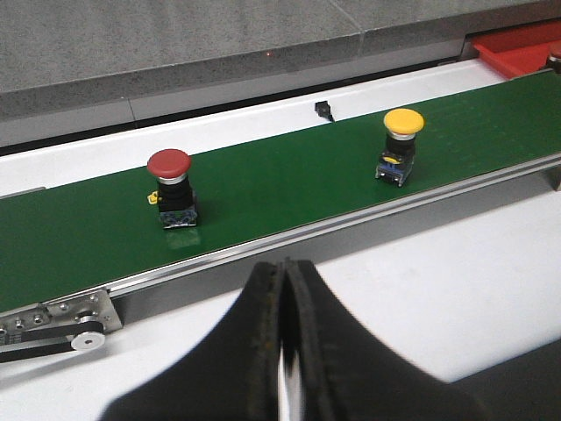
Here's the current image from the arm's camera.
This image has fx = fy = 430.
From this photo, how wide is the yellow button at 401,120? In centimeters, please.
3.7 cm
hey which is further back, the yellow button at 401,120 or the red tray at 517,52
The red tray
